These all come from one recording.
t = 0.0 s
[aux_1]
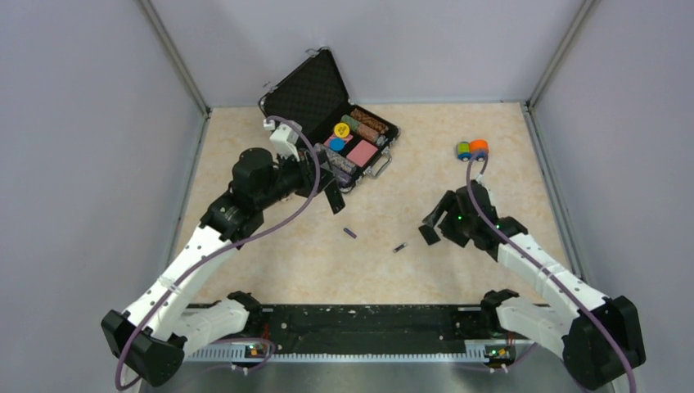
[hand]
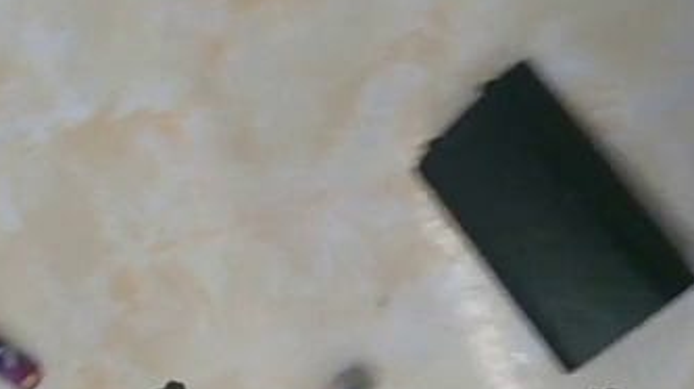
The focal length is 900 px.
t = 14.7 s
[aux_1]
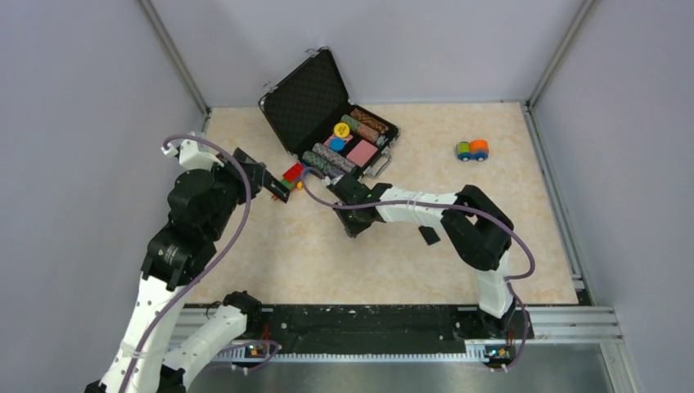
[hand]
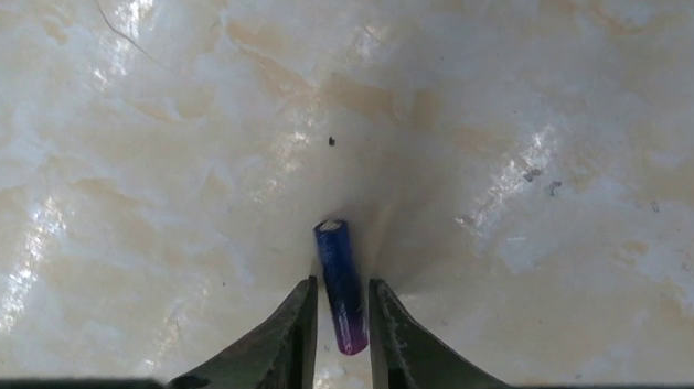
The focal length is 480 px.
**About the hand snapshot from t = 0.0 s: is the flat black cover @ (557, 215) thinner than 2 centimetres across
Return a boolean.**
False

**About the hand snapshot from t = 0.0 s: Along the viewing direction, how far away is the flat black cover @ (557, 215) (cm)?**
19.8 centimetres.

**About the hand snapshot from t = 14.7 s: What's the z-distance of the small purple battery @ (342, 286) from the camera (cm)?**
14.5 centimetres.

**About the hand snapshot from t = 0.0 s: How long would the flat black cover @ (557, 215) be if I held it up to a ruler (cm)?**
6.0 centimetres.

